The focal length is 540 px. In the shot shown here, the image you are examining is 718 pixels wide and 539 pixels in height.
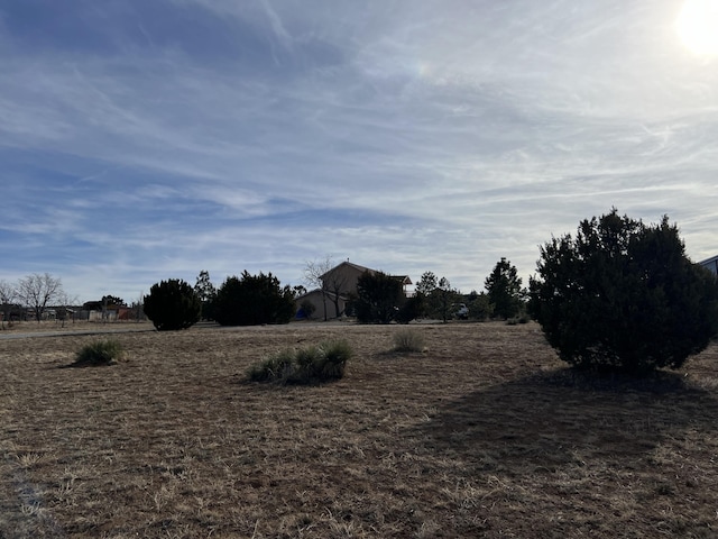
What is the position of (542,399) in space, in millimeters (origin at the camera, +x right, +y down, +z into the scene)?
(2619, 1850, 7738)

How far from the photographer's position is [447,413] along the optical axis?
683 cm

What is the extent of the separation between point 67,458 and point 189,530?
234cm

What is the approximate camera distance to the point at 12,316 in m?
49.7

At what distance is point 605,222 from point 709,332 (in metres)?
2.34

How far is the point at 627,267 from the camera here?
891cm

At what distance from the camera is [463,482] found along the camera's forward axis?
439 centimetres

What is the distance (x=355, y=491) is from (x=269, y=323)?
1259 inches

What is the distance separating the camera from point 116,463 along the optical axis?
5.06 meters

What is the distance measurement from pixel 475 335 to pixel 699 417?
10.2m

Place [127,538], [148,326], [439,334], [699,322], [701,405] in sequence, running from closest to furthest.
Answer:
[127,538] → [701,405] → [699,322] → [439,334] → [148,326]

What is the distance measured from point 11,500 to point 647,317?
8.37m

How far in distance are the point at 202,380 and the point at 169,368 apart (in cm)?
199

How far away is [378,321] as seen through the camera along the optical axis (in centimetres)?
3656

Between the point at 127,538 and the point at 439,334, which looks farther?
the point at 439,334

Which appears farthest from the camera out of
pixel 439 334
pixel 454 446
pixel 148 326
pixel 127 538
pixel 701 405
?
pixel 148 326

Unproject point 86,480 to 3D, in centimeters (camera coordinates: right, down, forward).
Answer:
(-231, 178, 460)

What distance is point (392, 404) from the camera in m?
7.43

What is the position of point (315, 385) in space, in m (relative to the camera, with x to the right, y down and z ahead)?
(-0.73, 1.96, 9.14)

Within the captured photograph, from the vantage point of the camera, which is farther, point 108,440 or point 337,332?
point 337,332

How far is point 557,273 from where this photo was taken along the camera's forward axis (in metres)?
9.49

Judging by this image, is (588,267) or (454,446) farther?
(588,267)

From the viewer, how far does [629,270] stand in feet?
29.1
